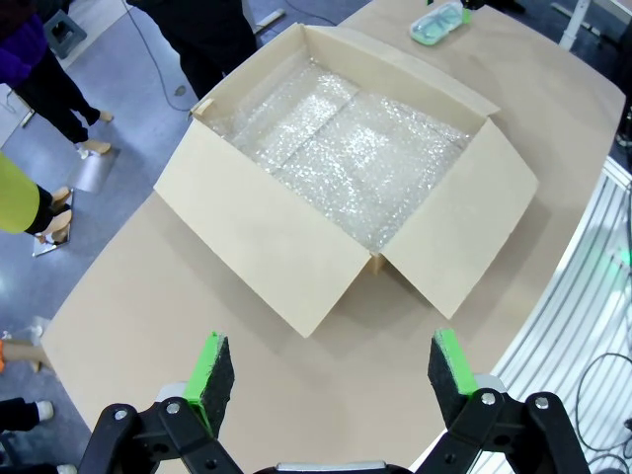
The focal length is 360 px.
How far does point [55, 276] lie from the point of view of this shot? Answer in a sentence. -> Point [55, 276] has a depth from the camera of 162 centimetres.
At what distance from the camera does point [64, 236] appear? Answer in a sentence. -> The estimated depth of point [64, 236] from the camera is 166 centimetres.
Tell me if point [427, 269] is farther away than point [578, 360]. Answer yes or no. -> No
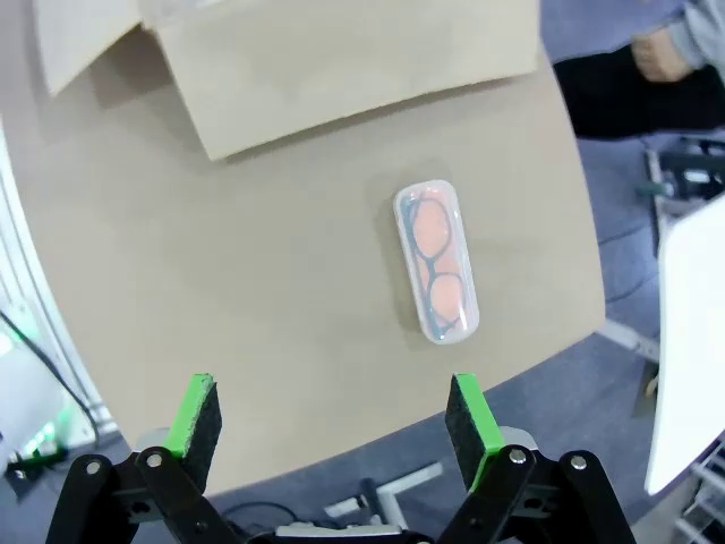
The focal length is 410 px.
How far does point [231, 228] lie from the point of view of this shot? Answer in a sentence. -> Point [231, 228] has a depth from the camera of 37 centimetres.
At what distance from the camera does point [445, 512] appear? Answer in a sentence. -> The estimated depth of point [445, 512] from the camera is 164 centimetres.
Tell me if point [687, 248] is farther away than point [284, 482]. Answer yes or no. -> No
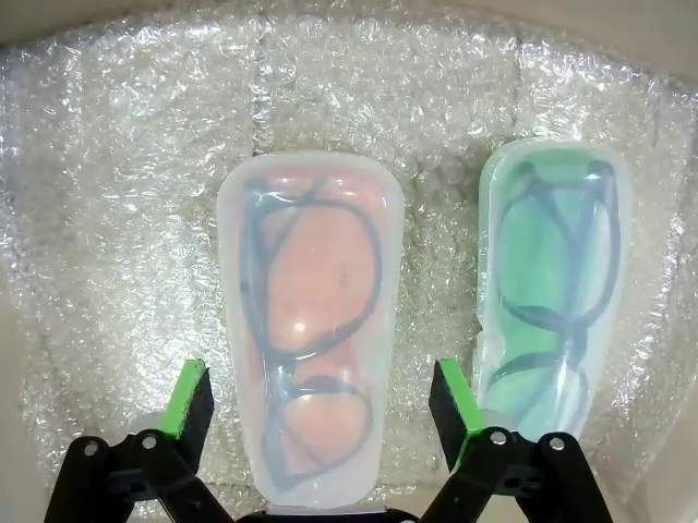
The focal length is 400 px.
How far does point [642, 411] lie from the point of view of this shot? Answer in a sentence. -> Point [642, 411] has a depth from the camera of 17 centimetres.
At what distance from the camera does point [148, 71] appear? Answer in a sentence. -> The estimated depth of point [148, 71] from the camera is 12 centimetres.
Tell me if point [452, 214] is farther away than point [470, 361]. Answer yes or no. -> No
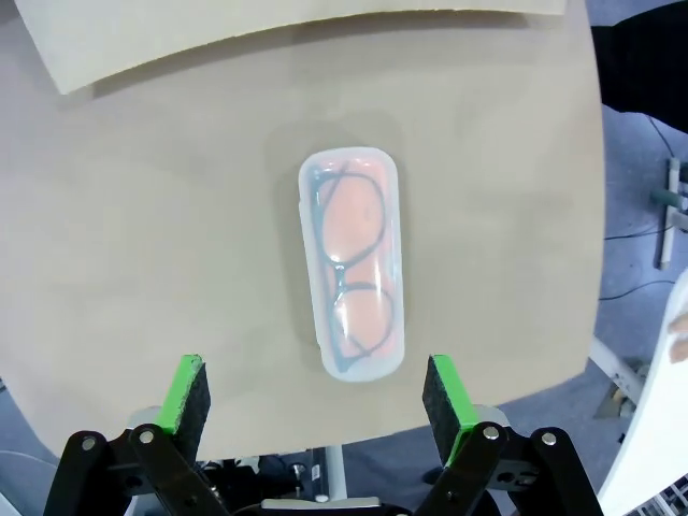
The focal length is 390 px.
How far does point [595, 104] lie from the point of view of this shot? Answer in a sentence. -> Point [595, 104] has a depth from the camera of 25 centimetres.
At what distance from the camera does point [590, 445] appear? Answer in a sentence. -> The estimated depth of point [590, 445] from the camera is 178 centimetres.
